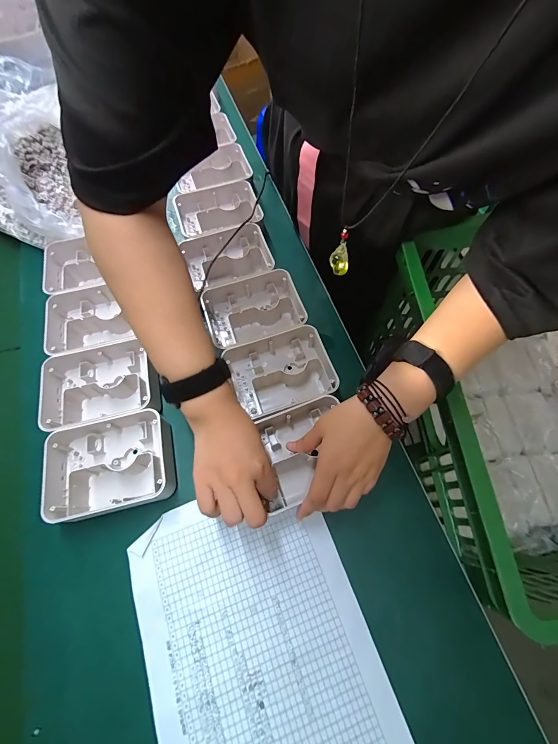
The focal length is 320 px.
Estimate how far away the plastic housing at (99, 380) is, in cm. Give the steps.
Opposite edges: (39, 403), (157, 379)
True size ≈ 15.1 cm
Size in the image = √((157 − 39)² + (403 − 379)²) = 120 px
Depth = focal length × true size / size in the image = 320 × 15.1 / 120 = 40.3 cm
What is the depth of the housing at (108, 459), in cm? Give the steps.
Opposite edges: (42, 482), (173, 450)
True size ≈ 15.4 cm
Size in the image = √((173 − 42)² + (482 − 450)²) = 135 px
Depth = focal length × true size / size in the image = 320 × 15.4 / 135 = 36.5 cm
